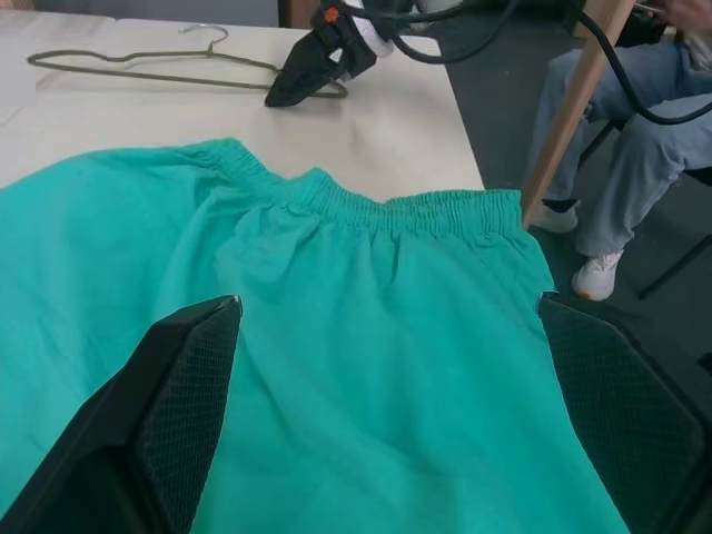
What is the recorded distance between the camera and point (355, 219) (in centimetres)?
26.3

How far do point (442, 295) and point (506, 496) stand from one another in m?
0.094

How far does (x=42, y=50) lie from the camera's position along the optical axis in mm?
456

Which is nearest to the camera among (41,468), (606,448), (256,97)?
(41,468)

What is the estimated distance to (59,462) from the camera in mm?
56

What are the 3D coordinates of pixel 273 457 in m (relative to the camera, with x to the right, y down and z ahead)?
(-0.032, 0.072, 0.167)

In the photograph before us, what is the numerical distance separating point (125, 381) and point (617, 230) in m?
1.239

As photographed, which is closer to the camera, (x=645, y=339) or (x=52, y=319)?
(x=645, y=339)

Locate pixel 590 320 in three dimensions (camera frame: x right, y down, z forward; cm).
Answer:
(4.5, 1.0, 8.3)

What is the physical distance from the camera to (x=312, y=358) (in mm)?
190

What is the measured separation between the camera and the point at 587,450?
0.276ft

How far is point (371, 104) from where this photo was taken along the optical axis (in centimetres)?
40.1

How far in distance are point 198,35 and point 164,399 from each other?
1.826ft

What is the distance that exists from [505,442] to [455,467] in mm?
31

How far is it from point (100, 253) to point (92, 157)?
8.6cm

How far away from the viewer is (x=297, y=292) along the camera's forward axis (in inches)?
8.56

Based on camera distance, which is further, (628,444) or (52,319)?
(52,319)

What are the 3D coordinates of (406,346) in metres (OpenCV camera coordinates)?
(0.022, 0.034, 0.197)

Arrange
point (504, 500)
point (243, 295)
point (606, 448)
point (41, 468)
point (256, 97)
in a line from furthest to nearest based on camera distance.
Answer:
point (256, 97)
point (243, 295)
point (504, 500)
point (606, 448)
point (41, 468)

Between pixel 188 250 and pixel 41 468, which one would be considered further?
pixel 188 250

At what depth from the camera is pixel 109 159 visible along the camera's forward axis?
0.928 ft

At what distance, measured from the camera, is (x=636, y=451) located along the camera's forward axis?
69mm

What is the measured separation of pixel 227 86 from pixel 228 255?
0.842ft
